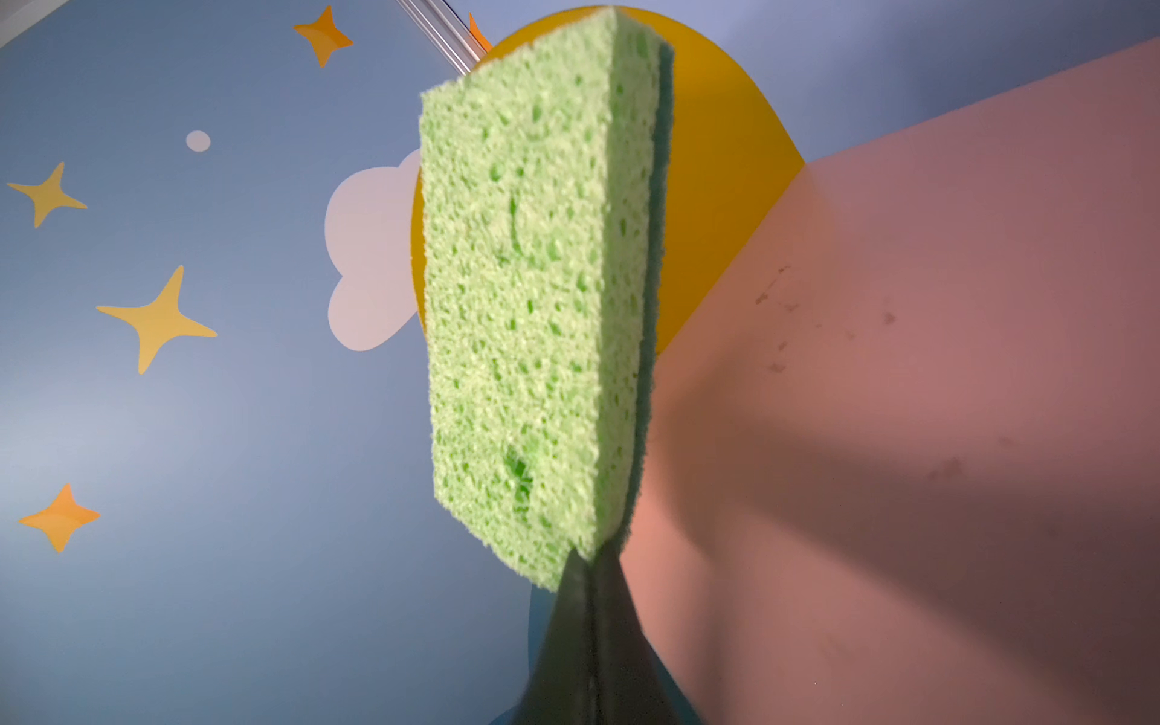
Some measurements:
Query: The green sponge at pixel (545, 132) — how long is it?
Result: Around 4.2 inches, longest side.
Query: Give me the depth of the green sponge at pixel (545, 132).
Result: 3.0 inches.
